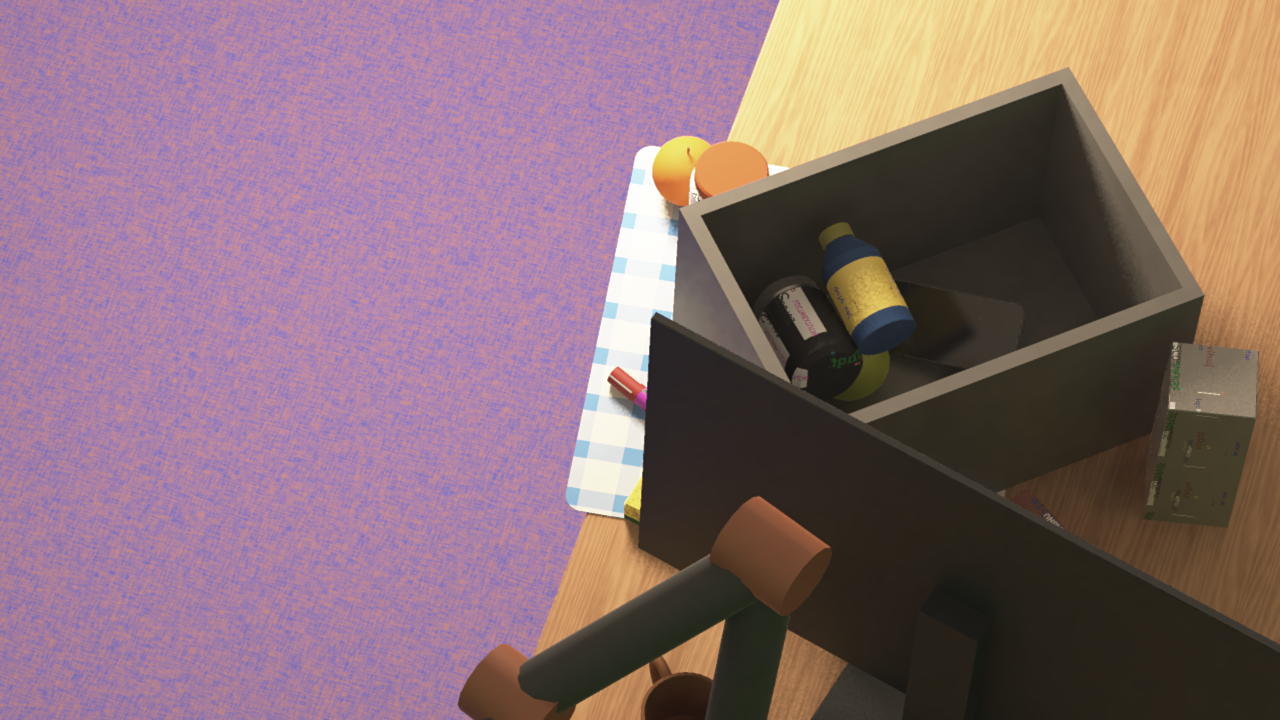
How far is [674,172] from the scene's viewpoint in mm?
4559

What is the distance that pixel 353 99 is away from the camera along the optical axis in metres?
5.642

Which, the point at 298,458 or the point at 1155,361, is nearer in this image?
the point at 1155,361

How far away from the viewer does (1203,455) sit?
4342 mm

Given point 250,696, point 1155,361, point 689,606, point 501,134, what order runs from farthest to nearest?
point 501,134 → point 250,696 → point 1155,361 → point 689,606

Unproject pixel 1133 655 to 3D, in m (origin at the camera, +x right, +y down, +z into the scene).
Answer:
(0.394, 0.236, 3.992)

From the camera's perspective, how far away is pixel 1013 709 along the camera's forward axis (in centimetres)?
417.5

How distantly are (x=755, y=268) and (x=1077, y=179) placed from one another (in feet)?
0.983

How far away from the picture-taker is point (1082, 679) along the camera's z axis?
4.069 meters

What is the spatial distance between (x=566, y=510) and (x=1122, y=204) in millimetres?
1150

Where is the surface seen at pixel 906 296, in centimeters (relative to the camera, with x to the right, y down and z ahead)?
(24.1, -5.7, 451.1)

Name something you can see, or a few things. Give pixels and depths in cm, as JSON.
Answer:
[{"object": "bottle", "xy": [864, 291], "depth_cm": 437.2}, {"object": "mug", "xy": [675, 694], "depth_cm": 429.3}]

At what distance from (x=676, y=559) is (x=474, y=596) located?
1033mm

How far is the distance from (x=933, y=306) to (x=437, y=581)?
3.253ft

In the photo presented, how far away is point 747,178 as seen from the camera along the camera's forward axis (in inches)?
175.98

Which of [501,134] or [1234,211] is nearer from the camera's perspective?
[1234,211]

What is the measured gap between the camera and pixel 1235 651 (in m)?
3.898

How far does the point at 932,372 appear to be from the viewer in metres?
4.515
